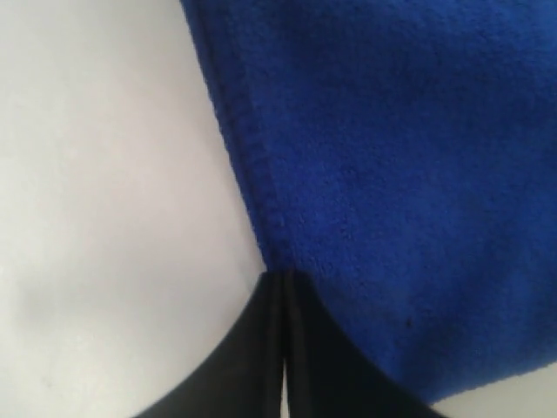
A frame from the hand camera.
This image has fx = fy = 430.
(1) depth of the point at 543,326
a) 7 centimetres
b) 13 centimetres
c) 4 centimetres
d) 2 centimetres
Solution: b
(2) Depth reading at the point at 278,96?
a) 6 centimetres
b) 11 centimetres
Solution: b
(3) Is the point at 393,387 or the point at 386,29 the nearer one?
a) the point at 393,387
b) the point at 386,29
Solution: a
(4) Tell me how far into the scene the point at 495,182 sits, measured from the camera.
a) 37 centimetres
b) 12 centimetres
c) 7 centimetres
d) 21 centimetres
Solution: b
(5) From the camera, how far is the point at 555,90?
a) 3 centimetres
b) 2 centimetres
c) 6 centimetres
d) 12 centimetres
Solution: d
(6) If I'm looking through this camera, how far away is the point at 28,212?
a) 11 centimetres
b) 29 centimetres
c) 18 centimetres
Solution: a
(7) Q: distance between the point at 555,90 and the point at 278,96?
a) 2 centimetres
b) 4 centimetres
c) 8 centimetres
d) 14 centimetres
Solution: c
